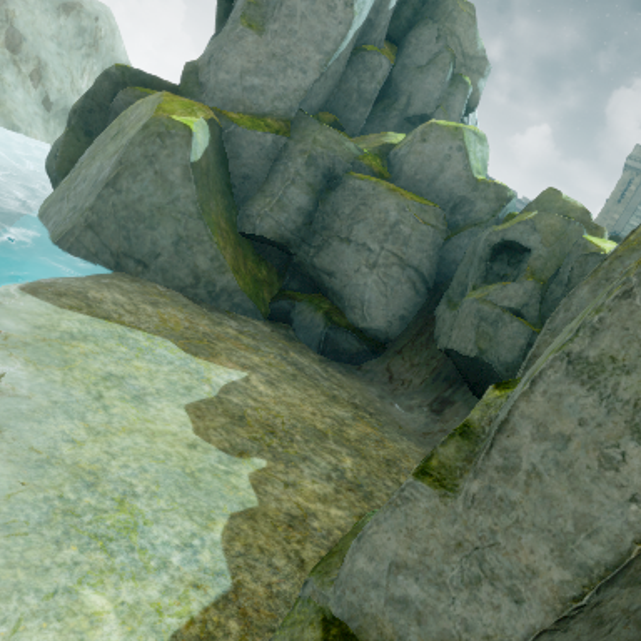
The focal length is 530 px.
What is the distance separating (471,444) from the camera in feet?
11.9

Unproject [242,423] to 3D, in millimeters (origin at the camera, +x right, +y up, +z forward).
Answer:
(-1461, -1955, 10082)

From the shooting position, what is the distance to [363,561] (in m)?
3.71

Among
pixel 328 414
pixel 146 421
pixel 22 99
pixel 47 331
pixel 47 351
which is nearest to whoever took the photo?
pixel 146 421

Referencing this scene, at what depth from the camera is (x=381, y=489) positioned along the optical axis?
32.9ft

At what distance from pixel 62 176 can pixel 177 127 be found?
8971mm

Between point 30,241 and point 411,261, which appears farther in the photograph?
point 30,241

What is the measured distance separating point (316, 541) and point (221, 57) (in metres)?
17.0

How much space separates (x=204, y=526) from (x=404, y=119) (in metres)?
21.5

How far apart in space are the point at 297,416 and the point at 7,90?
43058 mm

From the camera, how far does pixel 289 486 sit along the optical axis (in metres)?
8.62

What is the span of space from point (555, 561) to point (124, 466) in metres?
5.86

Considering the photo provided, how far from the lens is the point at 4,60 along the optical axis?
42642 millimetres

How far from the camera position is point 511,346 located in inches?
514

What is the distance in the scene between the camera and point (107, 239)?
54.2 feet

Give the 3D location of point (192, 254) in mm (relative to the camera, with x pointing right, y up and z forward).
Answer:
(-4001, 2051, 16891)

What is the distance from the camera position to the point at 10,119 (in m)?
40.8

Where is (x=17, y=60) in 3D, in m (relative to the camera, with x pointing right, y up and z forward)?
(-24.19, 20.70, 43.46)

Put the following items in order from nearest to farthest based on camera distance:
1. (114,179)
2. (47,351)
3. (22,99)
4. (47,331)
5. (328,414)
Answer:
(47,351), (47,331), (328,414), (114,179), (22,99)

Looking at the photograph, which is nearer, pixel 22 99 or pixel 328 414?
pixel 328 414

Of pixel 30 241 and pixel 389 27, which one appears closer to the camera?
pixel 30 241

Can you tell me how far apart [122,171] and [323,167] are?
21.7 feet

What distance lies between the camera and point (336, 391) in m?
14.6
